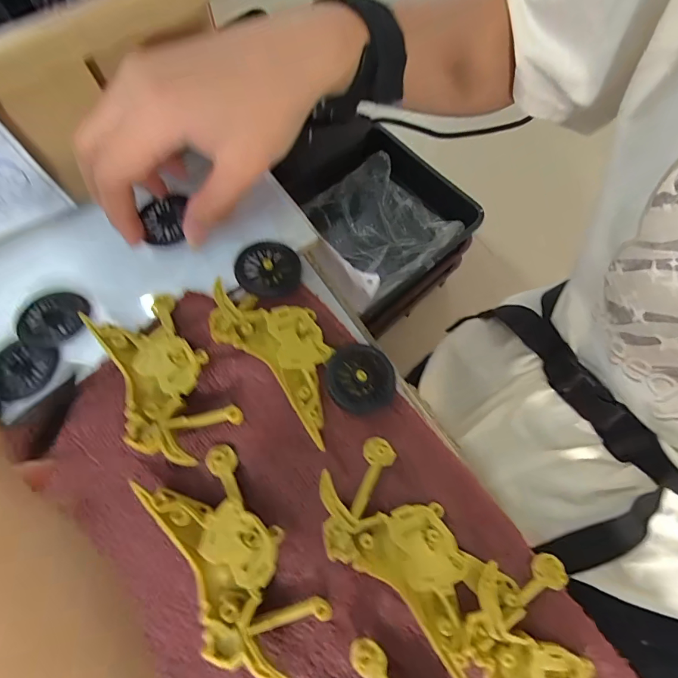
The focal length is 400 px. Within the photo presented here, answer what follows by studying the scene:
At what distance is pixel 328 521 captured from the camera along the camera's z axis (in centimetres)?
18.8

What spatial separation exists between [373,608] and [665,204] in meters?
0.24

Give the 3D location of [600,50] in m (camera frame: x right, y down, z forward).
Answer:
(0.150, -0.166, 0.230)

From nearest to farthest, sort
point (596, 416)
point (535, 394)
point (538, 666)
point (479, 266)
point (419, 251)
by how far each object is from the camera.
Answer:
point (538, 666) < point (596, 416) < point (535, 394) < point (419, 251) < point (479, 266)

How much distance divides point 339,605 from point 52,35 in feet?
0.95

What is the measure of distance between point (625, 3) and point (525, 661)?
0.32 meters

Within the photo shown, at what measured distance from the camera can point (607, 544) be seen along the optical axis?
10.25 inches

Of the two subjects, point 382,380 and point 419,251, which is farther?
point 419,251

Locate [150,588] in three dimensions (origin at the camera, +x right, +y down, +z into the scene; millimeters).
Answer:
(-91, 120, 192)

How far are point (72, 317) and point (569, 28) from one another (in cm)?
33.8

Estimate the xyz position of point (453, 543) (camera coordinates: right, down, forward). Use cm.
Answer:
(5.3, 9.6, 18.7)

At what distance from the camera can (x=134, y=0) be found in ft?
0.59

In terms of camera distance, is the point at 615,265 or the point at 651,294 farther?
the point at 615,265

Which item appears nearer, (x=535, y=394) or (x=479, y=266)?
(x=535, y=394)

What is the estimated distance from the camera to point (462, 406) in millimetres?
351

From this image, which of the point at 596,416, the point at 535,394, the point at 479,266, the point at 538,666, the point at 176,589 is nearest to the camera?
the point at 538,666

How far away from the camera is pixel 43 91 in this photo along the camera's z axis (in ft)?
0.64

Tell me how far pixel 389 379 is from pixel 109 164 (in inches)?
6.76

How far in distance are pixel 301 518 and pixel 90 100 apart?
0.24 metres

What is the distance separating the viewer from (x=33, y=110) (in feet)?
0.66

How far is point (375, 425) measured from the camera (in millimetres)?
211

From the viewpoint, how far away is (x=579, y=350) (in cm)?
30.5

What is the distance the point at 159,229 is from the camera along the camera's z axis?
236 mm
